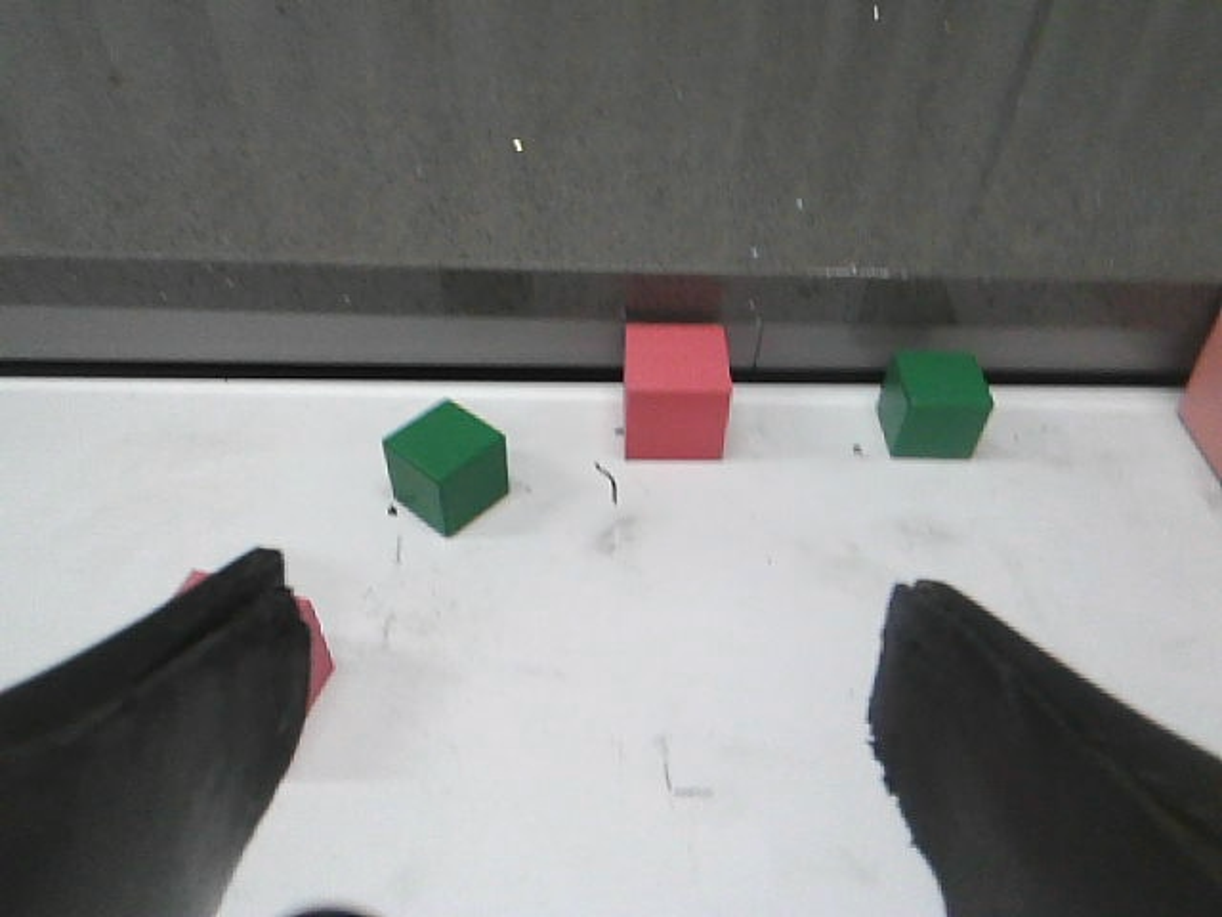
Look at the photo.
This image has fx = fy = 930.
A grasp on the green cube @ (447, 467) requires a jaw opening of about 0.068 meters.
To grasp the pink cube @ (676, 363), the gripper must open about 0.058 meters.
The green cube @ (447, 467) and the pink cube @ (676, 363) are 0.143 meters apart.
